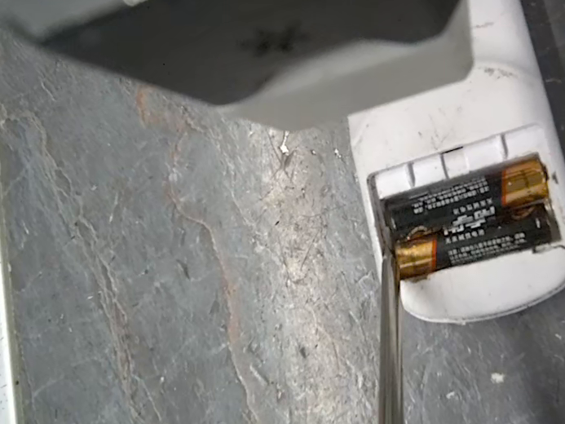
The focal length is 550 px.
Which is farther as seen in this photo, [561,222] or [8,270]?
[8,270]

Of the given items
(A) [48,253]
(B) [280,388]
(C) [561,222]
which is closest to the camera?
(C) [561,222]

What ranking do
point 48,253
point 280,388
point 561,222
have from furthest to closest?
point 48,253 → point 280,388 → point 561,222

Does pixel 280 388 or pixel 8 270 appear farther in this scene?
pixel 8 270

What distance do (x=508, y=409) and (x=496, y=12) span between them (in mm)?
103

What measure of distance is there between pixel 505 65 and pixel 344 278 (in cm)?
7.6

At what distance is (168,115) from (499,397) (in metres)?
0.139

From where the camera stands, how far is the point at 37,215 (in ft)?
0.733

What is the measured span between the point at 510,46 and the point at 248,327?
0.374 feet

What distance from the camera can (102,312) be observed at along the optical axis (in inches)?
8.22

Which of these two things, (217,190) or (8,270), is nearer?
(217,190)

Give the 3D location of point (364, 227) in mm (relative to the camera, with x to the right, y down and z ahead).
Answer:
(26, 4, 169)

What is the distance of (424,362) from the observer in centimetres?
15.9

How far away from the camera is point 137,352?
202 millimetres

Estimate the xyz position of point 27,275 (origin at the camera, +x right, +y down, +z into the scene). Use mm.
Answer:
(-89, 21, 224)

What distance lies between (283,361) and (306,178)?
54 millimetres

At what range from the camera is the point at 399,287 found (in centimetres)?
14.4

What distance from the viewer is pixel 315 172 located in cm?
17.7

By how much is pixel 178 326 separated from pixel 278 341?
0.036 meters

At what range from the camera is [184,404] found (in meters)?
0.193

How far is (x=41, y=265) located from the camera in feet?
0.726

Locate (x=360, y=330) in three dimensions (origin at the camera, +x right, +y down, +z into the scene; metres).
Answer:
(0.025, 0.034, 0.168)

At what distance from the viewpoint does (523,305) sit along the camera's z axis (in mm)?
133
